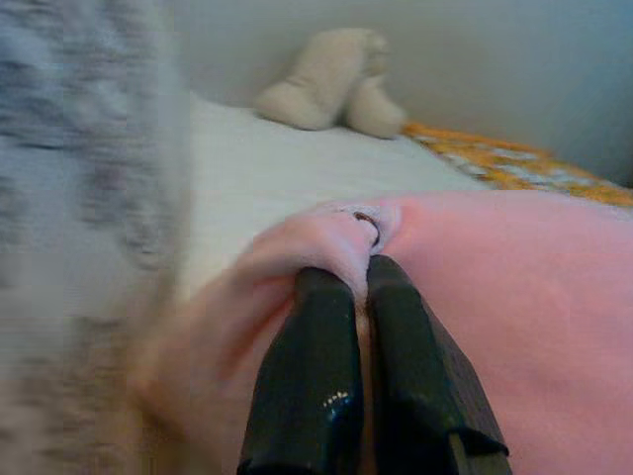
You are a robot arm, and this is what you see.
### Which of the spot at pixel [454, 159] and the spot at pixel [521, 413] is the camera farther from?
the spot at pixel [454, 159]

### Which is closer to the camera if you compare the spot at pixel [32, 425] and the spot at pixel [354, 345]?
the spot at pixel [354, 345]

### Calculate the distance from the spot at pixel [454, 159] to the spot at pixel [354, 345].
49.3 inches

